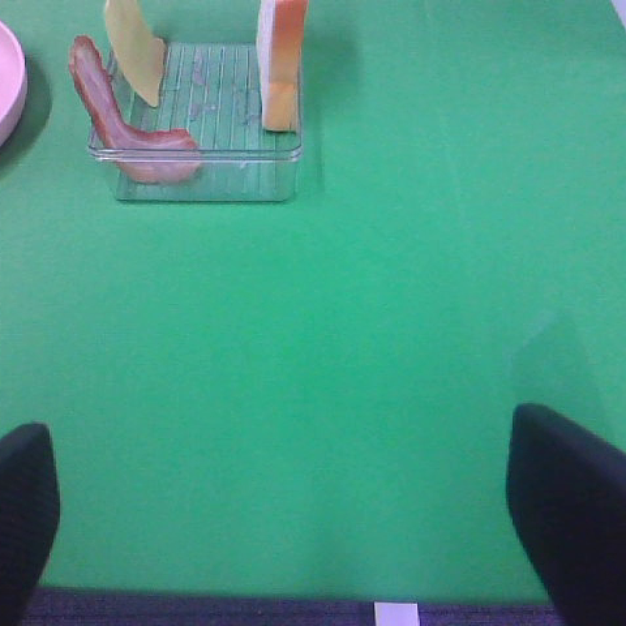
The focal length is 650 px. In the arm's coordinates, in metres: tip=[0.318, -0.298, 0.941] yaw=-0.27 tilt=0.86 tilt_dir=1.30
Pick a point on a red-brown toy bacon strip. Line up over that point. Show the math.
Red-brown toy bacon strip: pixel (91, 78)
Going straight down, the gripper lands at: (262, 573)
Offset right in the image ≈ -0.103 m
Offset up in the image ≈ 0.276 m
Image right, in the arm's axes = (cos(yaw), sin(yaw)) = (cos(-0.27), sin(-0.27)) = (0.964, -0.267)
Image up, in the arm's axes = (-sin(yaw), cos(yaw)) = (0.267, 0.964)
Move = offset right × image right + offset up × image up = -0.103 × (0.964, -0.267) + 0.276 × (0.267, 0.964) = (-0.026, 0.294) m
New position = tip + move = (0.318, -0.298) + (-0.026, 0.294) = (0.292, -0.004) m
Length of the move = √((-0.026)² + 0.294²) = 0.295 m
Lined up already (within 0.02 m)? 0.295 ≥ 0.02, so no
